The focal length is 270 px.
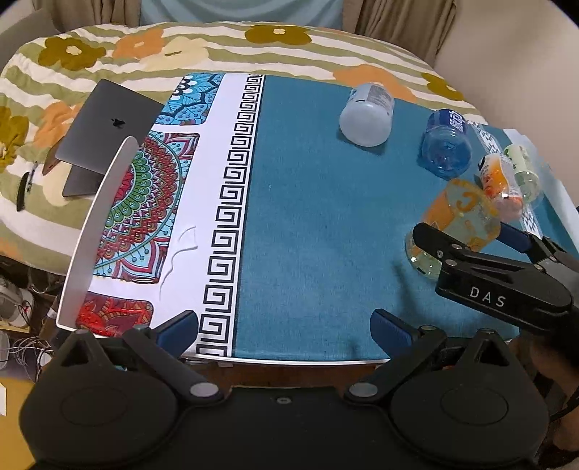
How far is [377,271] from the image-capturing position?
225mm

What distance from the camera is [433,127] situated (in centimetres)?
26.6

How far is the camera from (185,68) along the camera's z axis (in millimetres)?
660

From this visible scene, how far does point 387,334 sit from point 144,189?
236 millimetres

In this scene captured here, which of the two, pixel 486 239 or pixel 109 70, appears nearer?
pixel 486 239

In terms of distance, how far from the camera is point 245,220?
233mm

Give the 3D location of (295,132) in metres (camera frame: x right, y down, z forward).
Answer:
(0.014, -0.139, 0.294)

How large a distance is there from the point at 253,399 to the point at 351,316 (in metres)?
0.159

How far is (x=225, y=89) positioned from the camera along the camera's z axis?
324 mm

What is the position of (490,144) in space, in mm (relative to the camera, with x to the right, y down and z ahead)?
(387, -200, 366)

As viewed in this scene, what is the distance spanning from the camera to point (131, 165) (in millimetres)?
230

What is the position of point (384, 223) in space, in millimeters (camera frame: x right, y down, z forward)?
(97, -27, 249)

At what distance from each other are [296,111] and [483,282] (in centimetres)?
29.4

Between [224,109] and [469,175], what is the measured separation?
34.4 centimetres

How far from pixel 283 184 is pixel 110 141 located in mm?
427

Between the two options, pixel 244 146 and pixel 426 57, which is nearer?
pixel 244 146

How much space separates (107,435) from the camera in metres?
0.037

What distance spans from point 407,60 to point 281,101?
3.413 feet

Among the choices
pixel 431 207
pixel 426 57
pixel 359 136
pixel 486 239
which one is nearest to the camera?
pixel 486 239

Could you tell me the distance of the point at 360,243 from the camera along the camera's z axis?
0.235 metres

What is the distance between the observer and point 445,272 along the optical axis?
5.50 inches

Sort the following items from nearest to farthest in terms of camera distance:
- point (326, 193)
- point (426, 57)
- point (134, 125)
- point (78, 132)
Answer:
point (326, 193) → point (78, 132) → point (134, 125) → point (426, 57)

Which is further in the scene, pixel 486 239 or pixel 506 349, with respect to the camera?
pixel 486 239
